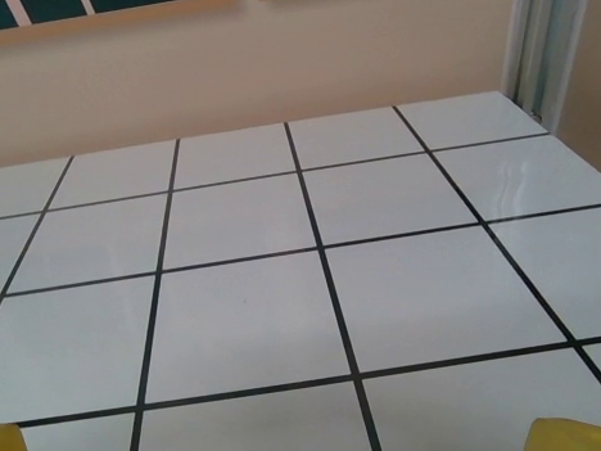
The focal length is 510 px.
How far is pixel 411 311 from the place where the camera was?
25.8 cm

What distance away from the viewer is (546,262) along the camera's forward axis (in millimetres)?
280

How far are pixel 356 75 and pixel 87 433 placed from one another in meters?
0.378

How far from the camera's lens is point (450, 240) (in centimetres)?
30.4

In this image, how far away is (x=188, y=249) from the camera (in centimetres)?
32.0

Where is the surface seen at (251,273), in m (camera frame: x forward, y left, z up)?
(0.294, 0.029, -0.028)

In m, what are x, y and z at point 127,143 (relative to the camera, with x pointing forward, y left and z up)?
(0.474, 0.163, 0.077)

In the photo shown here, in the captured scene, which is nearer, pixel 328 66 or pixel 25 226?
pixel 25 226

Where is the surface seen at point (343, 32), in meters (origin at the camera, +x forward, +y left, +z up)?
(0.456, -0.037, 0.167)

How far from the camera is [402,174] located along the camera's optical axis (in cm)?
37.4

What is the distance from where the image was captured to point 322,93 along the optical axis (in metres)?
0.479

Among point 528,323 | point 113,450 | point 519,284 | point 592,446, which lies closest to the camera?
point 592,446

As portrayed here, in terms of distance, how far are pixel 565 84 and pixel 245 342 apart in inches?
15.04

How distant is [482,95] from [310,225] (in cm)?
24.5

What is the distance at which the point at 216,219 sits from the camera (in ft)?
1.140

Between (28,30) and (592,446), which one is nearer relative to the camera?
(592,446)

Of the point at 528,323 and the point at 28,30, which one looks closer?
the point at 528,323

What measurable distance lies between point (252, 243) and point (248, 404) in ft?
0.399

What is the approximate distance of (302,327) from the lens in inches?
10.04

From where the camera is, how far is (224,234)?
33.0cm

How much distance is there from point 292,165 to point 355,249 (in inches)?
4.78

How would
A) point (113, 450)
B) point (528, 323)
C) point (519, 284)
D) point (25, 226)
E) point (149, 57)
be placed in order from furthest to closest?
1. point (149, 57)
2. point (25, 226)
3. point (519, 284)
4. point (528, 323)
5. point (113, 450)

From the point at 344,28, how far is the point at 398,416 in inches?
13.79
